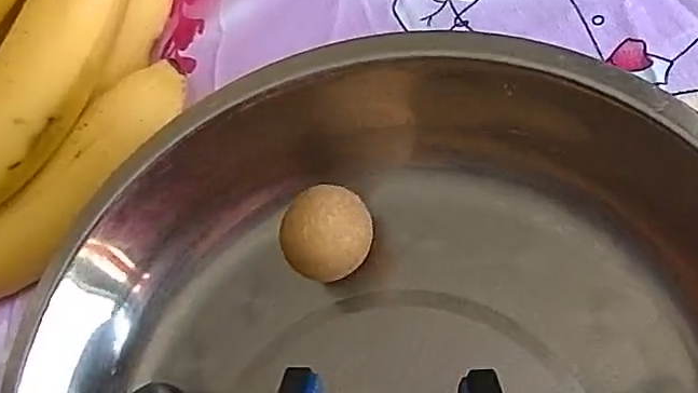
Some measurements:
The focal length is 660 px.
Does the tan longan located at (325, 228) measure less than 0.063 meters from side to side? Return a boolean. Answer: True
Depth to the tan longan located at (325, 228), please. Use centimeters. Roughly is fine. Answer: Approx. 18 centimeters.
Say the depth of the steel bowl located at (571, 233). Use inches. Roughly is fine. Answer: Approx. 7 inches.
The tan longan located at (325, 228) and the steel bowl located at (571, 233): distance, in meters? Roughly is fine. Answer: Approx. 0.07 meters.
